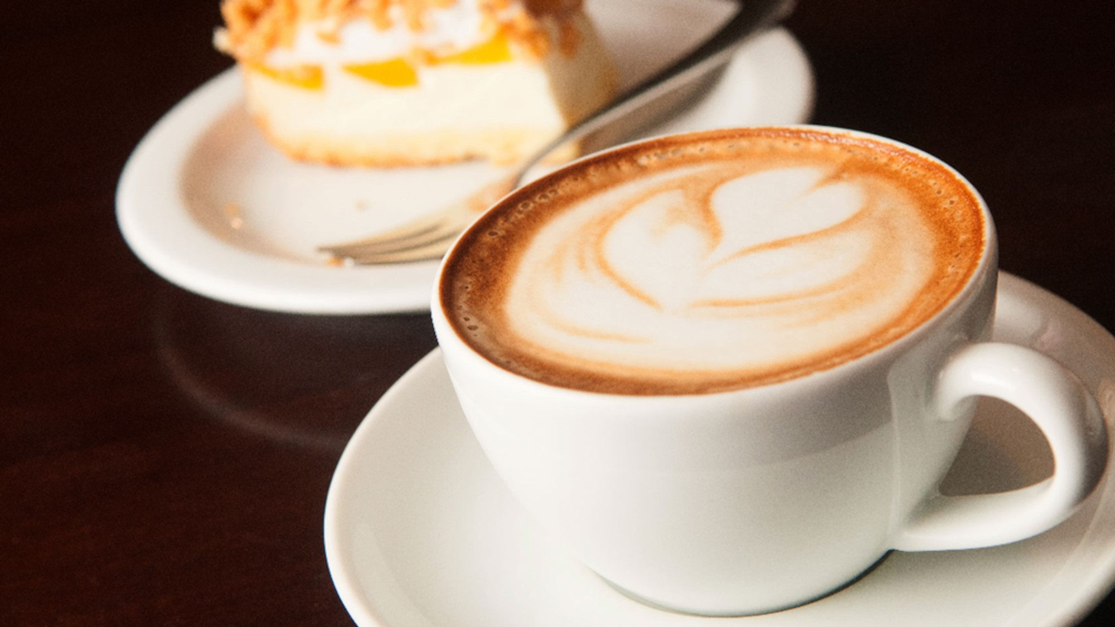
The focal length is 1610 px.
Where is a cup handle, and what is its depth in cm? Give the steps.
Position in the image: (1057, 427)
Edge pixels: (968, 548), (1052, 360)
Size in the image = √((1052 - 968)² + (548 - 360)²) = 206 px
True size ≈ 3.4 cm
Depth = focal length · true size / size in the image = 1610 · 3.4 / 206 = 26.6 cm
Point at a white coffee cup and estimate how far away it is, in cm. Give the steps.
Position in the image: (777, 440)
Edge pixels: (481, 445), (1106, 440)
Size in the image = √((1106 - 481)² + (445 - 440)²) = 625 px
True size ≈ 10.6 cm
Depth = focal length · true size / size in the image = 1610 · 10.6 / 625 = 27.3 cm
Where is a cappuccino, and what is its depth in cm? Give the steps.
Position in the image: (711, 261)
Edge pixels: (444, 297), (988, 225)
Size in the image = √((988 - 444)² + (297 - 225)²) = 549 px
True size ≈ 10.3 cm
Depth = focal length · true size / size in the image = 1610 · 10.3 / 549 = 30.2 cm
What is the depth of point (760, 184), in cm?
32.6
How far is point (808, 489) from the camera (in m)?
0.27
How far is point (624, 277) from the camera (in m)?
0.30
